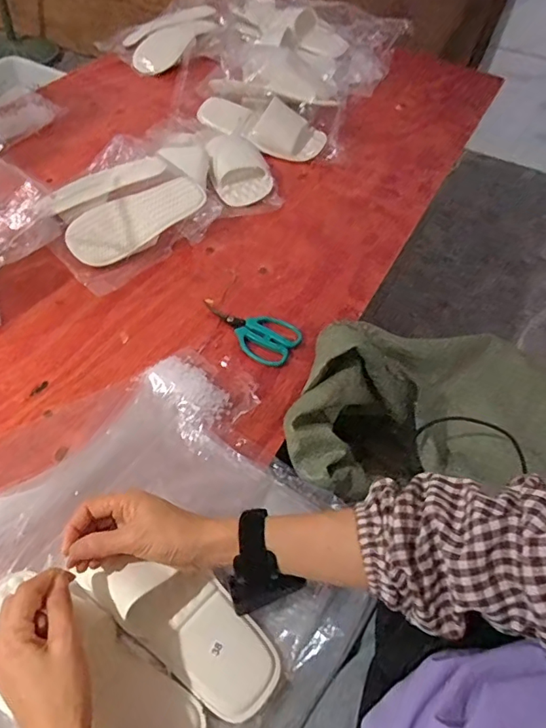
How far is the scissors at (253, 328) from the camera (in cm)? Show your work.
Edges: (205, 304), (302, 334)
Actual size across the line of sight: about 14.7 cm
Apparent size = sqrt((302 - 205)^2 + (334 - 304)^2) = 102 px
Focal length: about 500 px
Distance = focal length * actual size / apparent size = 500 * 14.7 / 102 = 72.1 cm
